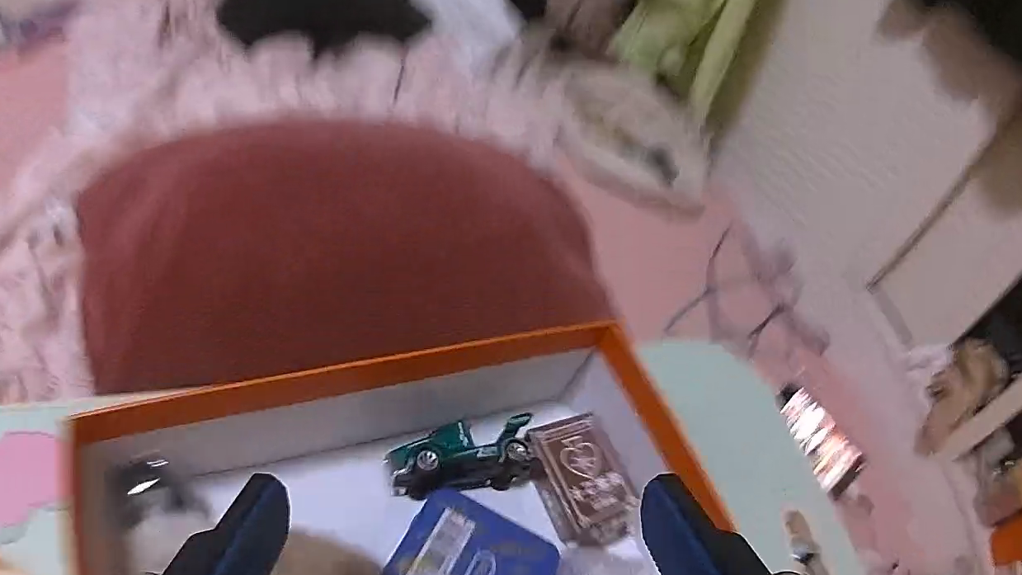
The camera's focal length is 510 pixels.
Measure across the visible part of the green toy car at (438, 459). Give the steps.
Actual size ≈ 6.7 cm
Opposite edges: (388, 466), (531, 449)
Size in pixels = √((531 - 388)² + (466 - 449)²) = 144 px
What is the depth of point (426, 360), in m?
0.205
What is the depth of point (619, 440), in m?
0.239
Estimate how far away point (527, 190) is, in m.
0.317
